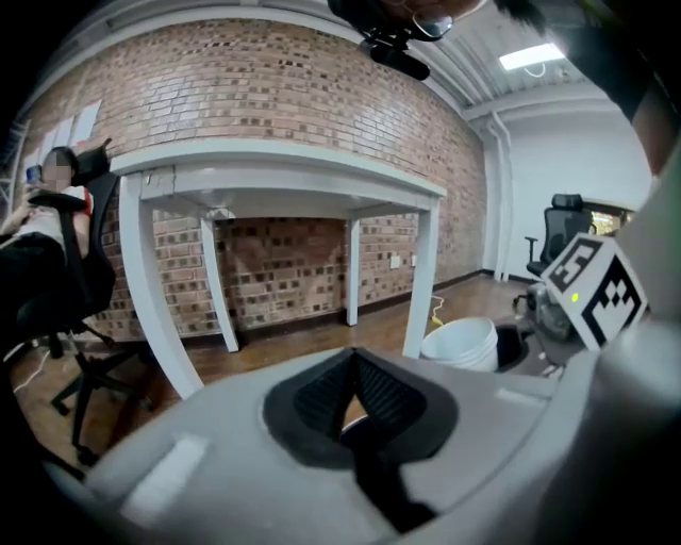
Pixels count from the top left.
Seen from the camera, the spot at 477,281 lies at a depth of 1696 mm.
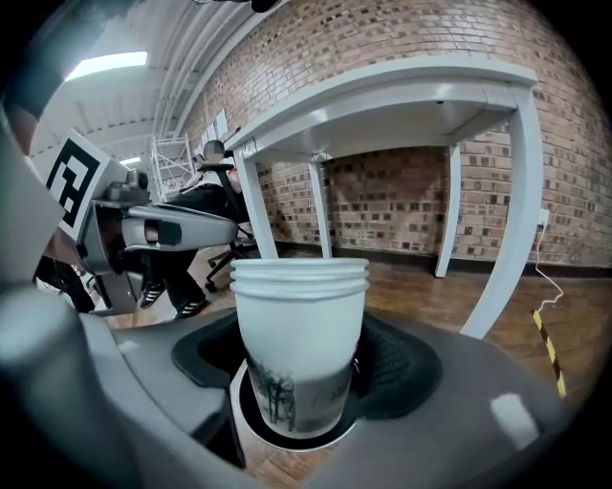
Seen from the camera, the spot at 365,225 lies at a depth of 797 mm.
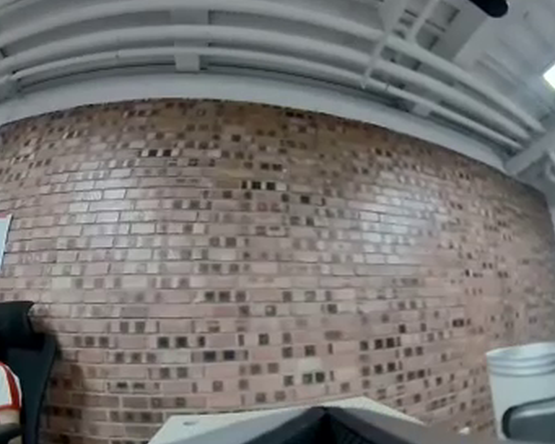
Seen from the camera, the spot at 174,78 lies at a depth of 1350 mm.
